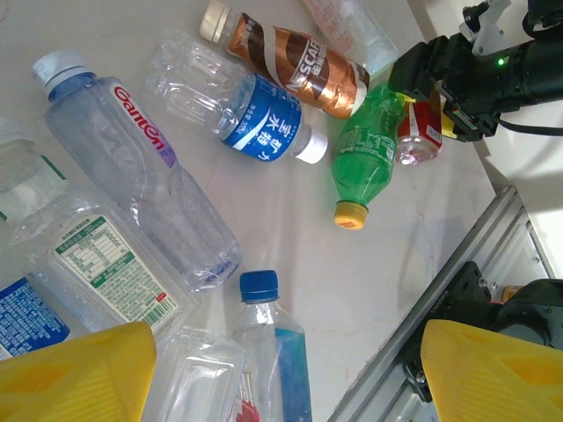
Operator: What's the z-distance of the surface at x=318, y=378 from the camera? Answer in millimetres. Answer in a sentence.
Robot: The camera is 327 mm from the surface at x=318, y=378.
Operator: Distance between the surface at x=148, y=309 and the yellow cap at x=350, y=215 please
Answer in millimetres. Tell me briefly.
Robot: Estimated: 203 mm.
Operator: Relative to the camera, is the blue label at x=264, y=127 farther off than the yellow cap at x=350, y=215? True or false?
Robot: false
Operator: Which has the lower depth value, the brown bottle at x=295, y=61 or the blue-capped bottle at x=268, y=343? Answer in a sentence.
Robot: I'd say the blue-capped bottle.
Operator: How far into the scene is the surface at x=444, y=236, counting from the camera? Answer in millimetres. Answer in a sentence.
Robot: It's 471 mm away.
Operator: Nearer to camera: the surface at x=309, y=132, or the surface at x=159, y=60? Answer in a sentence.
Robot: The surface at x=159, y=60 sits closer.
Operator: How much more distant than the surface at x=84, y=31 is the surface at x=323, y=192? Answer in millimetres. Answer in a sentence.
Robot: I'd say 103 mm.
